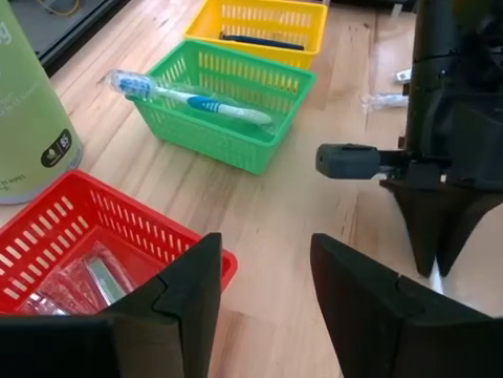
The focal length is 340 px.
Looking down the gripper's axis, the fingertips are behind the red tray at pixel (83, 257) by 13.9 centimetres.
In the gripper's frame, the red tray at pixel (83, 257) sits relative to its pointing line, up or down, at 8.6 centimetres down.
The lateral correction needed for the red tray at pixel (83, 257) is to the left.
